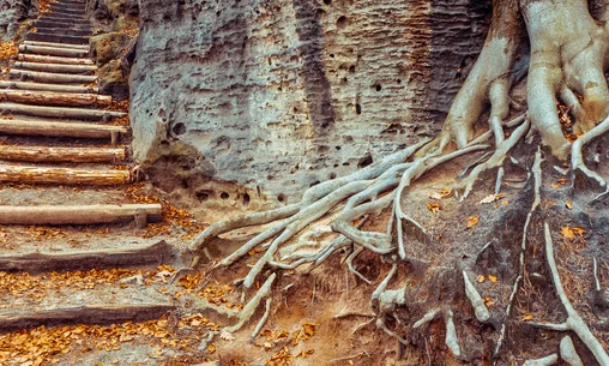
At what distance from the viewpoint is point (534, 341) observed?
2.69 metres

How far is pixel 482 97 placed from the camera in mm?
4877

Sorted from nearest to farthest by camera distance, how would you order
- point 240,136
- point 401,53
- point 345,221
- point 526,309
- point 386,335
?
point 526,309, point 386,335, point 345,221, point 401,53, point 240,136

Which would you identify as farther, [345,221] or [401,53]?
[401,53]

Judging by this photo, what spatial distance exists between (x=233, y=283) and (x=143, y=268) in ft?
3.45

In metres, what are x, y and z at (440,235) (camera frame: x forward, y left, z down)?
(3.58, -1.04, 0.40)

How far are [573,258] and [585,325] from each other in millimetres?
496

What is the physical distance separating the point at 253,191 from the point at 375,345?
3130 mm

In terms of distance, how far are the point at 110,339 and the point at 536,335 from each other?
3.13m

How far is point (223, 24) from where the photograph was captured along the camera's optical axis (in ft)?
21.0

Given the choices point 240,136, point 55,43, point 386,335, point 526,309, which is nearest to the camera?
point 526,309

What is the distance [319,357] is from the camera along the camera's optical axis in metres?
3.66

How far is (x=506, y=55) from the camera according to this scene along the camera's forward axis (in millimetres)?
4864

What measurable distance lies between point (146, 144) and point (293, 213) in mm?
3201

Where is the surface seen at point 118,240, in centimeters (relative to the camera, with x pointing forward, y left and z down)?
(545, 213, 66)

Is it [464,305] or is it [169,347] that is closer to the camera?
[464,305]

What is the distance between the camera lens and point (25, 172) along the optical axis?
6554 mm

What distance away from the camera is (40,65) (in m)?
9.72

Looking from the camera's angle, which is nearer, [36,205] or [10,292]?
[10,292]

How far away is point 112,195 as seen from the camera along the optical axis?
659 centimetres

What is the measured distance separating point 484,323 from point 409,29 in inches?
143

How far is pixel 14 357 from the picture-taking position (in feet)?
11.5

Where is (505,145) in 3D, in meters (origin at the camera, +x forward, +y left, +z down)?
(4.08, -1.76, -0.33)
